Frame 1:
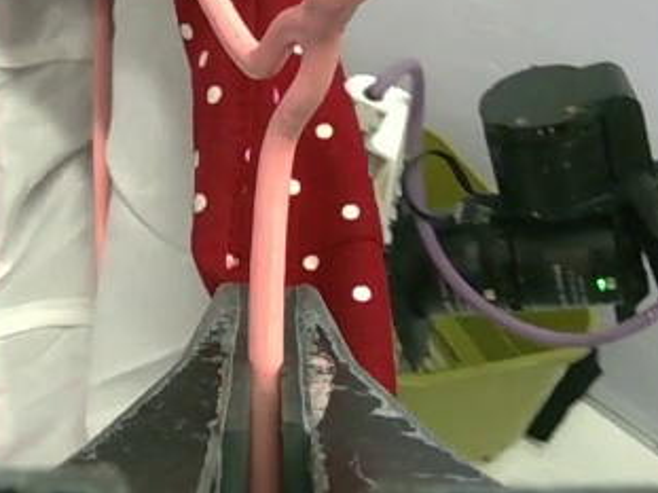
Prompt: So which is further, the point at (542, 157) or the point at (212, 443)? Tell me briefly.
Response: Looks like the point at (542, 157).

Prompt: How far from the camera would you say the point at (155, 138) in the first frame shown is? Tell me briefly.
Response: It's about 19 centimetres away.

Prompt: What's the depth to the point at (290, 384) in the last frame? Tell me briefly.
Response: About 10 centimetres.

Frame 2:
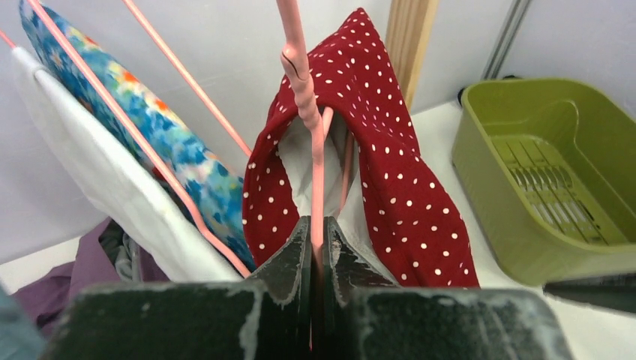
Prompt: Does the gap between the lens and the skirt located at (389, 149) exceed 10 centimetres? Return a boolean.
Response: true

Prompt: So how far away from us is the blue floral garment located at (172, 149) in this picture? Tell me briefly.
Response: 22 centimetres.

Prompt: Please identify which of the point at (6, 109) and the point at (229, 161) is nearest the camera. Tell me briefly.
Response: Closer: the point at (6, 109)

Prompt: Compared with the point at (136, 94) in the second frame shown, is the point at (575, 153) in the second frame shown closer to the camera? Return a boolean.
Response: false

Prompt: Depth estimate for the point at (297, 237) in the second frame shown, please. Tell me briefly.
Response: I'd estimate 11 centimetres.

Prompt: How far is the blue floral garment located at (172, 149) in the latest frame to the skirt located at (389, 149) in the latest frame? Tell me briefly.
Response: Somewhere around 15 centimetres.

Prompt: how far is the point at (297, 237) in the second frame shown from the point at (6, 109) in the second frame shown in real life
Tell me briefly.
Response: Somewhere around 53 centimetres.

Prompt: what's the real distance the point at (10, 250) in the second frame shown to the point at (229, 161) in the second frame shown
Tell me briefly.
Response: About 40 centimetres apart.

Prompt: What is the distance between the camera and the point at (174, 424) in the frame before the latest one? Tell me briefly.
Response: About 9 centimetres.

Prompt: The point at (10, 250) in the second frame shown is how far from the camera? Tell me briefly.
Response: Its depth is about 56 centimetres.

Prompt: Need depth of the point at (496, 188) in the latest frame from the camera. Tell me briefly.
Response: Close to 52 centimetres.

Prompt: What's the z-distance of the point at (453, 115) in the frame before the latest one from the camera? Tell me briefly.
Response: Roughly 107 centimetres from the viewpoint.

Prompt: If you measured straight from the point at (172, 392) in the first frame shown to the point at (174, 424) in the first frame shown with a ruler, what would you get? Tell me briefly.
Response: Roughly 1 centimetre.

